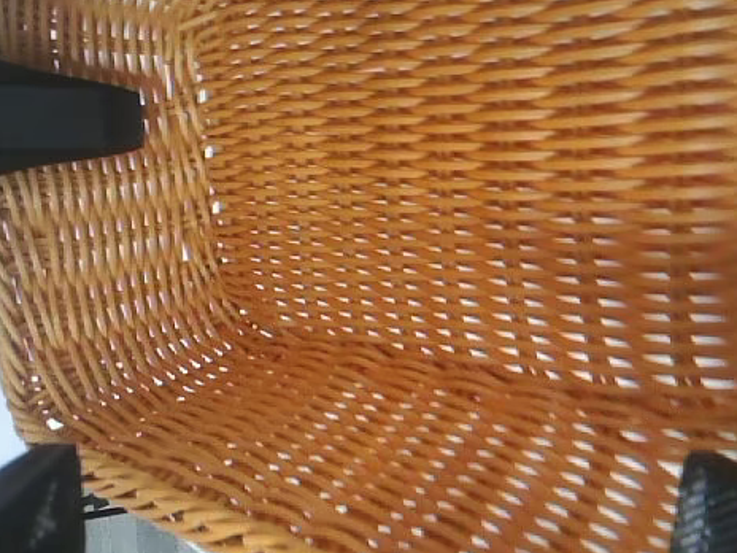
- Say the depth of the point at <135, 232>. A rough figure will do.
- Approximately 31 centimeters
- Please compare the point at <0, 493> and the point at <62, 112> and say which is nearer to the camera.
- The point at <0, 493>
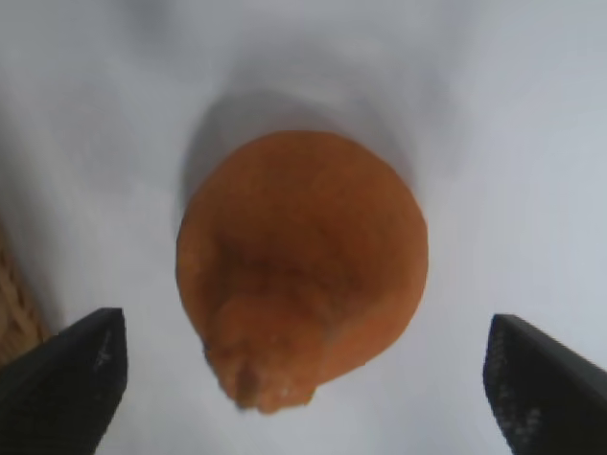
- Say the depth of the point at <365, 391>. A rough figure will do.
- Approximately 21 centimeters
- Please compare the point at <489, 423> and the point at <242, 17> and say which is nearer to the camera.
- The point at <242, 17>
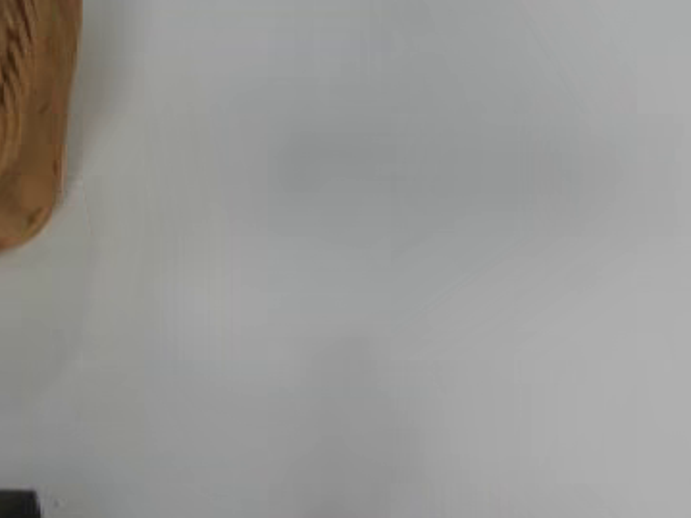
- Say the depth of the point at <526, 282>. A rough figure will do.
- Approximately 38 centimeters
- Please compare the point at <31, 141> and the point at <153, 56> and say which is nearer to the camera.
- The point at <31, 141>
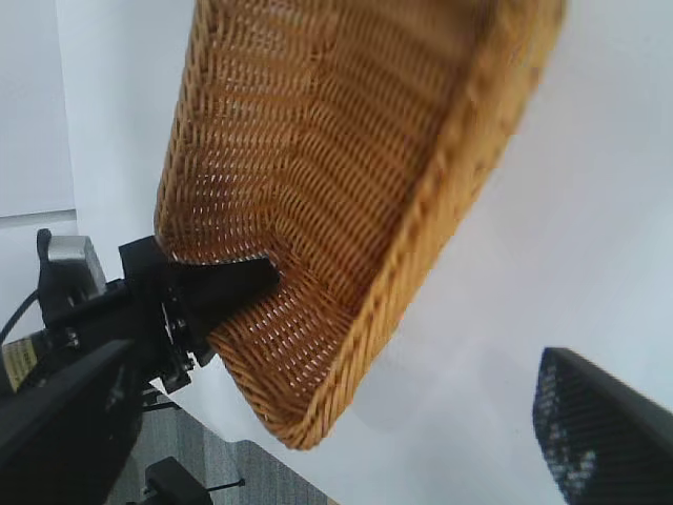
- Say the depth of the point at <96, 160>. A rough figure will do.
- Approximately 63 centimeters
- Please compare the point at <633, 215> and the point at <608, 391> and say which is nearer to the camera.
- The point at <608, 391>
